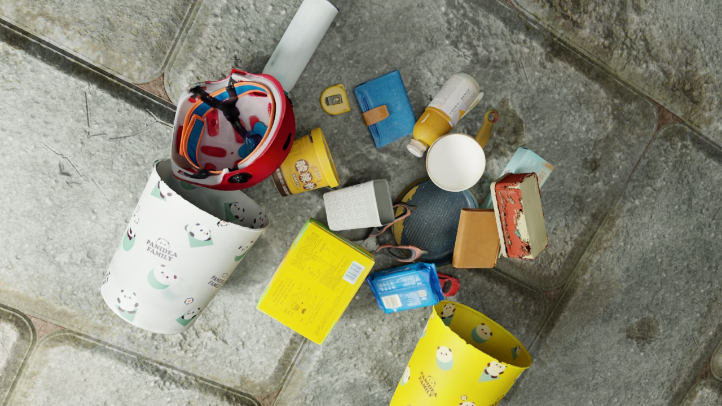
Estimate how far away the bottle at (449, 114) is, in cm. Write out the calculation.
Opposite edges: (475, 79), (407, 150)
Real span ≈ 19.7 cm
Span in the image = √((475 − 407)² + (150 − 79)²) = 98 px
Focal length ≈ 520 px
Depth = focal length × real span ÷ span in the image = 520 × 19.7 ÷ 98 = 104.5 cm
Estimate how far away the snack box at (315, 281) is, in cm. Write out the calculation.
Opposite edges: (343, 238), (288, 328)
Real span ≈ 21.4 cm
Span in the image = √((343 − 288)² + (328 − 238)²) = 105 px
Depth = focal length × real span ÷ span in the image = 520 × 21.4 ÷ 105 = 106.0 cm
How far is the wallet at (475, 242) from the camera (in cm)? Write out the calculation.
Opposite edges: (476, 208), (476, 268)
Real span ≈ 12.7 cm
Span in the image = 268 − 208 = 60 px
Depth = focal length × real span ÷ span in the image = 520 × 12.7 ÷ 60 = 110.1 cm
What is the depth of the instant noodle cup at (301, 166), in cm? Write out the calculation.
Opposite edges: (272, 177), (332, 158)
Real span ≈ 12.2 cm
Span in the image = √((332 − 272)² + (177 − 158)²) = 63 px
Depth = focal length × real span ÷ span in the image = 520 × 12.2 ÷ 63 = 100.7 cm
